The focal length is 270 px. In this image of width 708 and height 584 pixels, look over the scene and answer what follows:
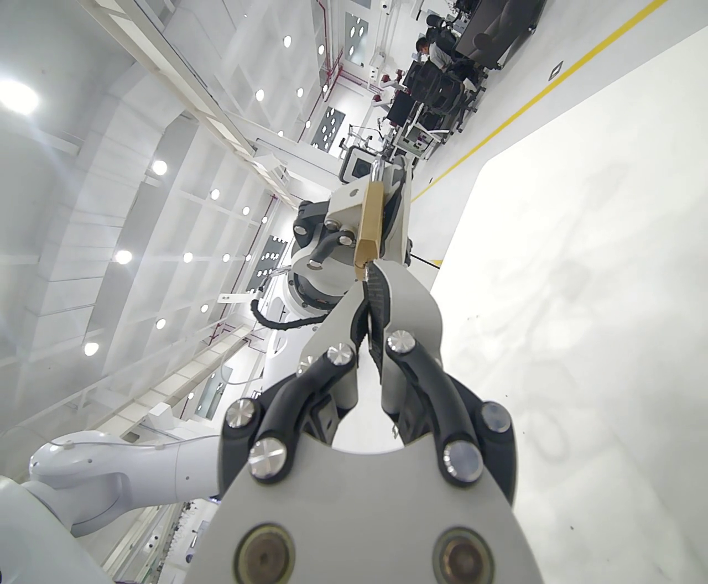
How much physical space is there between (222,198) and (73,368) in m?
3.74

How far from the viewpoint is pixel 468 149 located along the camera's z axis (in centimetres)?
312.1

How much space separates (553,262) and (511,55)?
409.3 cm

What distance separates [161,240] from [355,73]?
583.1 centimetres

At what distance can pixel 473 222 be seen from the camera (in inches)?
21.92

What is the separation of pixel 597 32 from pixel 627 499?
8.269 ft

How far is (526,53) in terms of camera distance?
2.57 m

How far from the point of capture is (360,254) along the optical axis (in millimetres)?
133

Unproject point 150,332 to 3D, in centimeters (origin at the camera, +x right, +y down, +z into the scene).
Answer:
(-382.3, 106.1, 470.1)

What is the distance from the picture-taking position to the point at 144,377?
484.3 cm

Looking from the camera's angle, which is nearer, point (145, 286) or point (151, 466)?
point (151, 466)

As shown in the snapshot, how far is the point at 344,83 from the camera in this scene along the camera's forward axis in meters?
6.46

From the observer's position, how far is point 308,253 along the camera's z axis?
194mm

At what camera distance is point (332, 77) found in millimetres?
6454

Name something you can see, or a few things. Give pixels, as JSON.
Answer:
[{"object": "small metal key", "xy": [364, 274]}]

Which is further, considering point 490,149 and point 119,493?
point 490,149

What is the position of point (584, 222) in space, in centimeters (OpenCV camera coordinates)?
(25.1, -5.8, 28.3)

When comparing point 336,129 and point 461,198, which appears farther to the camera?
point 336,129
